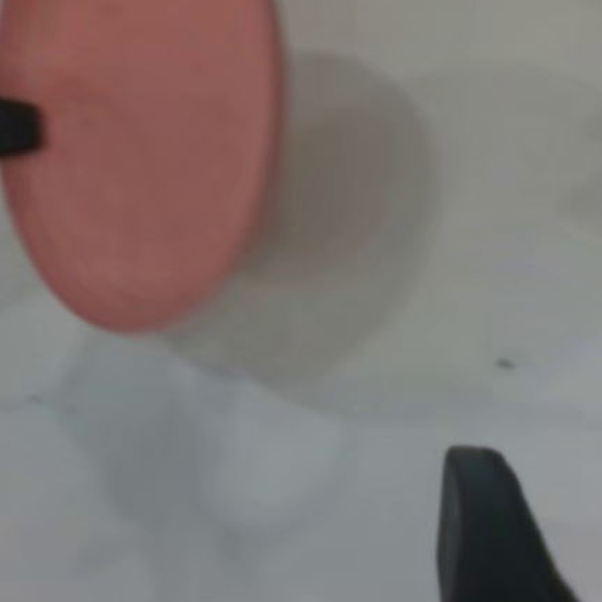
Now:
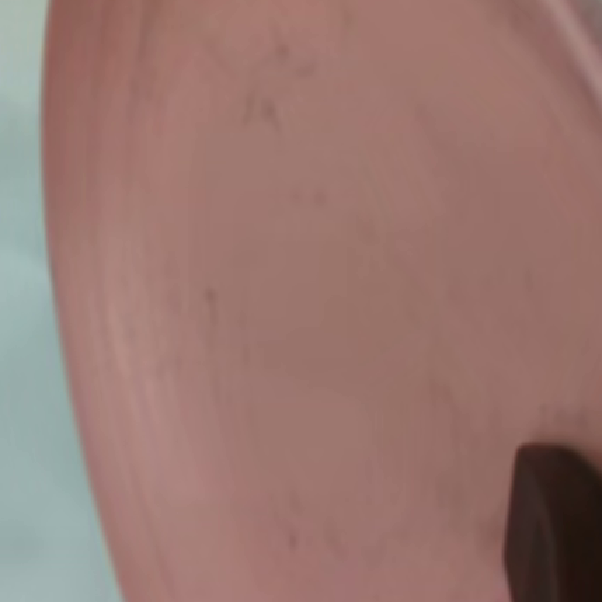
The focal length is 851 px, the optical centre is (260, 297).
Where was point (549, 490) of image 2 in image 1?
on the gripper
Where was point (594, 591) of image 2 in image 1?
on the gripper
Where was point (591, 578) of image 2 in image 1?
on the gripper
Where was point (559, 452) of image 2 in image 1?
moved
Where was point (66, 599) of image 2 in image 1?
out of view
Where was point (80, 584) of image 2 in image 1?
out of view
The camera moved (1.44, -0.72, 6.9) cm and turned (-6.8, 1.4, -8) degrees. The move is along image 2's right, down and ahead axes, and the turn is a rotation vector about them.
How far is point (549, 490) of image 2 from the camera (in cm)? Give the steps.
In image 1: it moves with the camera, so can't triangulate
Estimated depth: about 10.9 cm
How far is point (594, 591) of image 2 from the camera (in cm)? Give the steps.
In image 1: it moves with the camera, so can't triangulate
Estimated depth: about 8.8 cm
